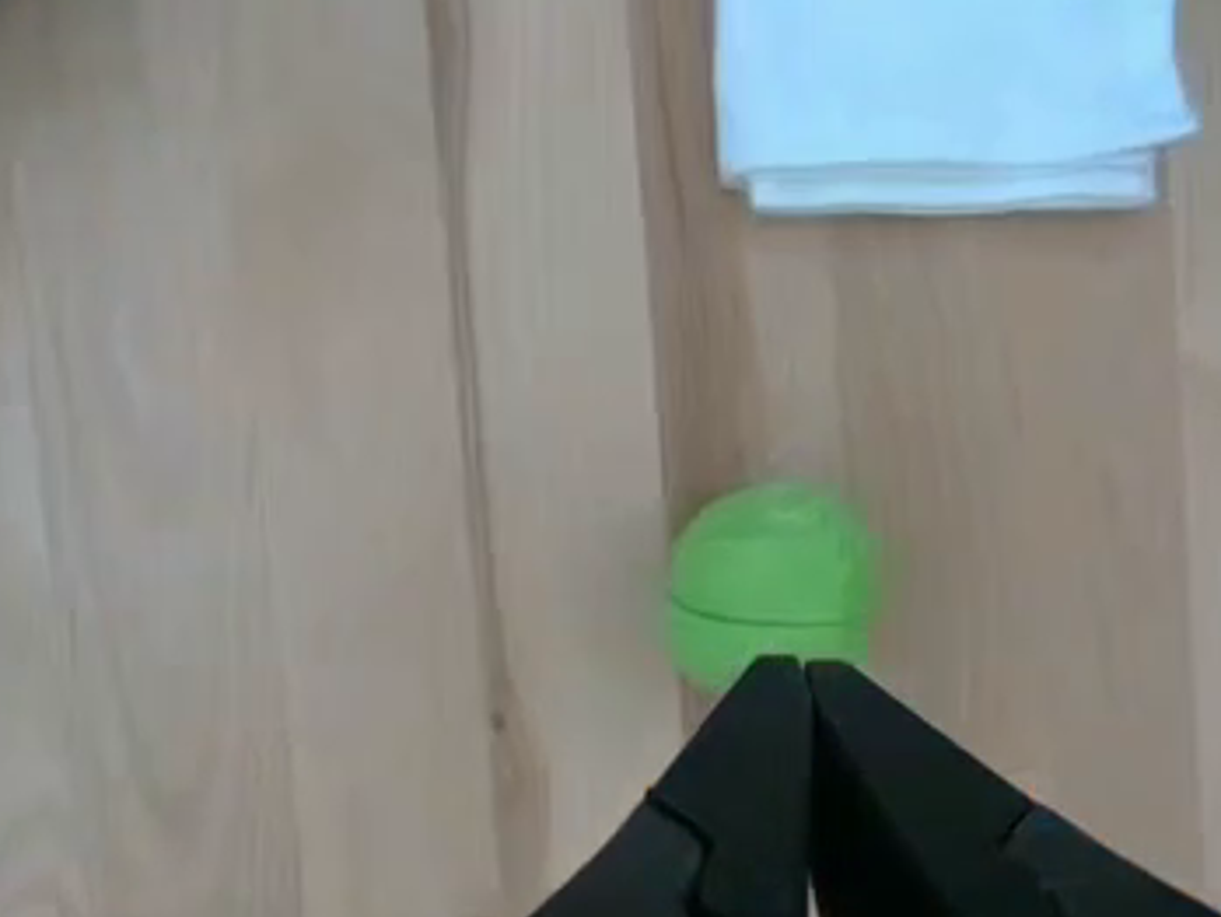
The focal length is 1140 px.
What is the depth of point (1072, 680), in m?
0.291
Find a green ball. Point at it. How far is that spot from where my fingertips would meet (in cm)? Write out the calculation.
Where the fingertips would meet: at (814, 719), depth ≈ 11.0 cm
Green ball: at (774, 565), depth ≈ 24.0 cm
Forward = object depth − fingertip depth = 24.0 − 11.0 = 13.0 cm
Right of the fingertips ≈ 0.4 cm
Down from the fingertips ≈ -1.0 cm
Total distance = √(forward² + right² + down²) = √(13.0² + 0.4² + (-1.0)²) = 13.0 cm
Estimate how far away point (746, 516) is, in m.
0.249
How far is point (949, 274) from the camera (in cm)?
28.2
